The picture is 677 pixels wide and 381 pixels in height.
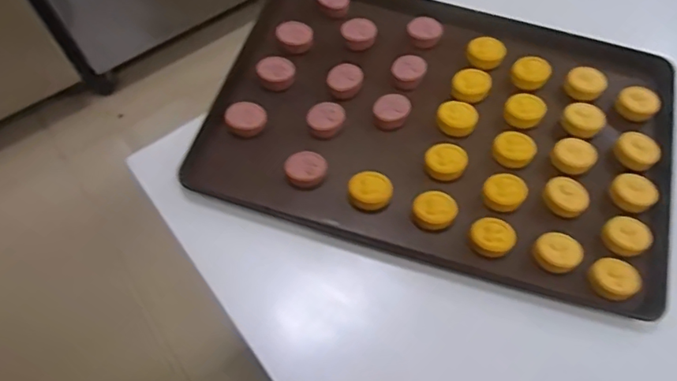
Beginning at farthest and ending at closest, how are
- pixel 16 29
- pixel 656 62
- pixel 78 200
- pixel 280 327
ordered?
pixel 78 200, pixel 16 29, pixel 656 62, pixel 280 327

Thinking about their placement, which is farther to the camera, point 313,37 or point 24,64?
point 24,64

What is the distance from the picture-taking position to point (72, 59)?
1.623m

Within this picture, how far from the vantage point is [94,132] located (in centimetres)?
185.8

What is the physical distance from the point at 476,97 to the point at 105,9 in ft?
4.968

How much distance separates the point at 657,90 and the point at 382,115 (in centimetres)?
40.8

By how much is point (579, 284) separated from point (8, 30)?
5.263 ft

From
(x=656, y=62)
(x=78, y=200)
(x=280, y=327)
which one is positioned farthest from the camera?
(x=78, y=200)

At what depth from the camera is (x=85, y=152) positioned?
1.855 m

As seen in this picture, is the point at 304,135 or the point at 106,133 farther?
the point at 106,133

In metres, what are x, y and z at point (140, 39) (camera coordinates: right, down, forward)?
(-0.663, -0.512, 1.846)

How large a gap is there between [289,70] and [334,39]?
0.088m

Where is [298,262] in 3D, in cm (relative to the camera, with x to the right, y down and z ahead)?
(-4.9, 9.1, 68.4)

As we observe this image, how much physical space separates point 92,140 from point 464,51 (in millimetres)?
1486

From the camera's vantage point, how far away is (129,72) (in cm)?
184.9

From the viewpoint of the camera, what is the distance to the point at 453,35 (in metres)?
0.786

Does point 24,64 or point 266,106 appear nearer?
point 266,106

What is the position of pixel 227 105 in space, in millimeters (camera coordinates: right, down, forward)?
(-148, -115, 731)

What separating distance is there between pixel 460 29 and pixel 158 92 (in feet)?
4.477

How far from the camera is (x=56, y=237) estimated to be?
1.851 meters

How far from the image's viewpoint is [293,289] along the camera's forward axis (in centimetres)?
67.9

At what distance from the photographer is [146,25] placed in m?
1.825

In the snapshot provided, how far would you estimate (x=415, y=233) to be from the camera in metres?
0.700
